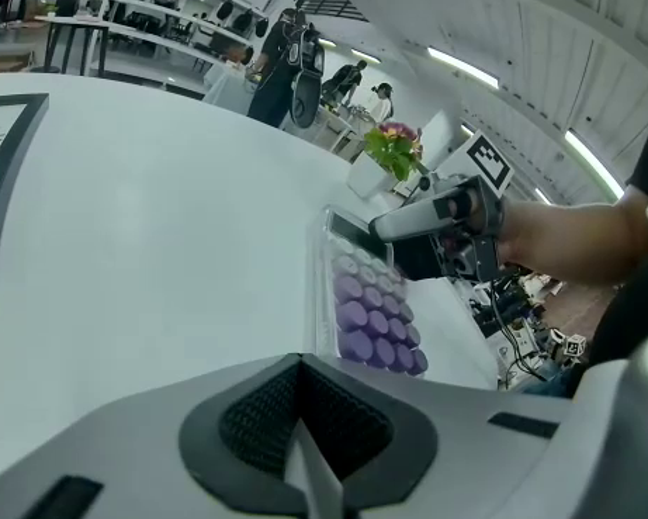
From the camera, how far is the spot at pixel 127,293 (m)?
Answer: 0.078
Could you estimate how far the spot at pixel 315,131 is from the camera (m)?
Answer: 3.002
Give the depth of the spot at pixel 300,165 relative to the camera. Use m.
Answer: 0.323
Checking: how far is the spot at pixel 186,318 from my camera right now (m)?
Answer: 0.094
